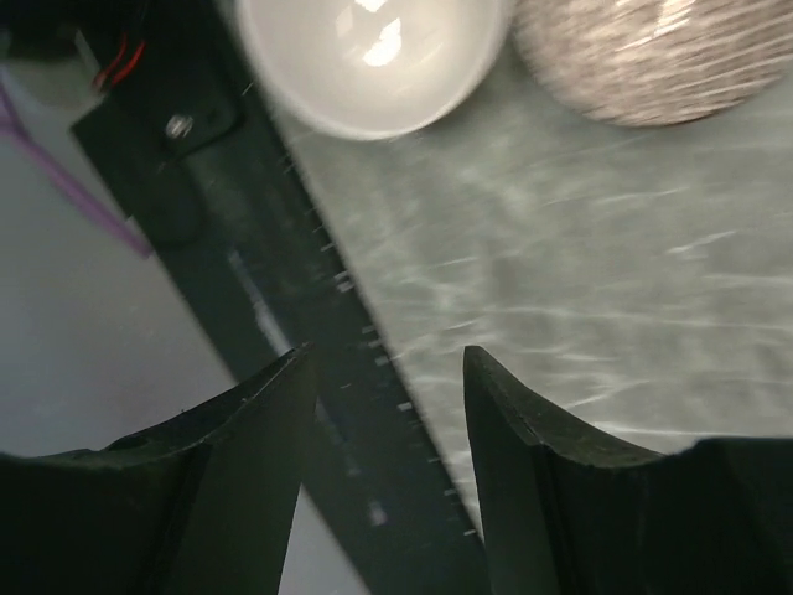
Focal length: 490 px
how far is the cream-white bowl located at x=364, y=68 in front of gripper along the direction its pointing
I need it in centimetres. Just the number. 17.6
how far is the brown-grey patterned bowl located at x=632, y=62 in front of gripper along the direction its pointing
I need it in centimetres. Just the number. 12.7
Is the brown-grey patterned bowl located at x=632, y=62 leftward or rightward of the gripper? right
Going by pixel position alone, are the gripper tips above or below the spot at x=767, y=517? above
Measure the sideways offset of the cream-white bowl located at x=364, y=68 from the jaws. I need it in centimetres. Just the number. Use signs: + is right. -1.8
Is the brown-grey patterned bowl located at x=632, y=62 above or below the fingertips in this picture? above
